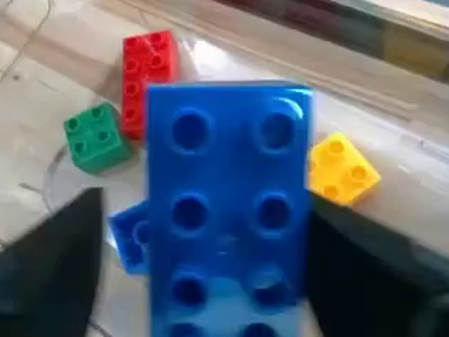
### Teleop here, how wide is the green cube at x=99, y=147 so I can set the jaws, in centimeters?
3.3 cm.

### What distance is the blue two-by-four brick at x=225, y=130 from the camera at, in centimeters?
8.8 cm.

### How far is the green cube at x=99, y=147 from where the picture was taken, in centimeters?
28.1 cm.

